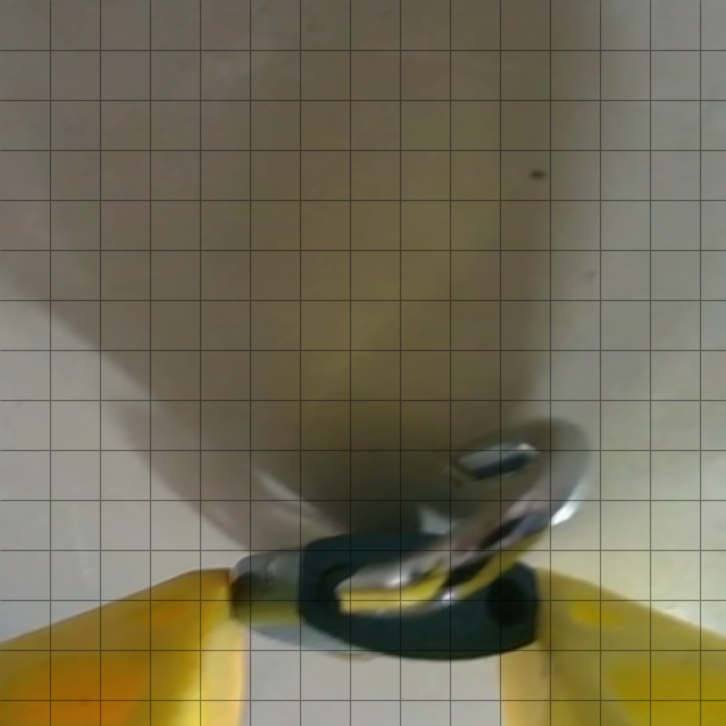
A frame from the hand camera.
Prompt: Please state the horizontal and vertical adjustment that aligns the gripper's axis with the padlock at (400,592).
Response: 0.2 centimetres right, 1.4 centimetres up

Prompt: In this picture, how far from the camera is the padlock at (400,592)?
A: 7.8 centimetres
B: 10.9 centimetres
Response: A

